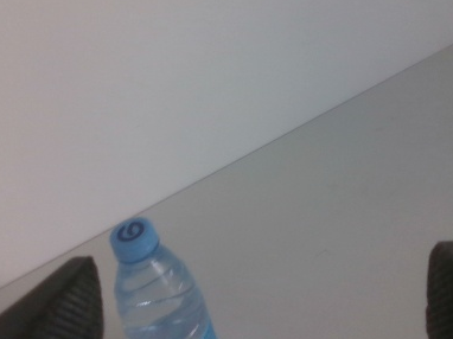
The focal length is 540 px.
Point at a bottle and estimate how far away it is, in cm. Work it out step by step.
Pixel: (170, 332)
Opposite edges: (119, 309), (195, 284)
Size in pixels = sqrt((195 - 119)^2 + (309 - 284)^2) = 80 px
Actual size ≈ 5.9 cm
Depth = focal length * actual size / size in pixels = 540 * 5.9 / 80 = 39.8 cm
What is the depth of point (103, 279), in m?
0.586
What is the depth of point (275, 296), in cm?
51.7
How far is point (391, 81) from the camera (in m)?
0.807
